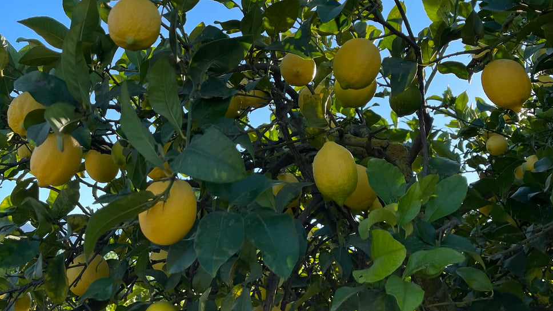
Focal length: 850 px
Query: distance from camera to the ripe lemon at 169,212 (cm)?
Result: It's 99 cm away.
Query: How far does the spot at pixel 209,112 lie from the point of view of this shot (cm)?
Result: That's 109 cm.
Query: Roughly how far is the green leaf at 165,92 from the ripe lemon at 169,212 in the actual scene (cm)?
Result: Roughly 14 cm.
Query: Which is farther from the spot the photo was taken from, the spot at pixel 447,12 or the spot at pixel 234,235?
Result: My answer is the spot at pixel 447,12.
Query: Compute the norm of the vector from the spot at pixel 209,112 to the spot at pixel 234,235. Give it in cm.
Result: That's roughly 20 cm.
Query: Judging from the image, how far is the spot at pixel 277,228 from the spot at pixel 447,12 (cm)?
Result: roughly 44 cm
Query: Are the camera and the green leaf at 165,92 separated by more than 66 cm?
Result: Yep
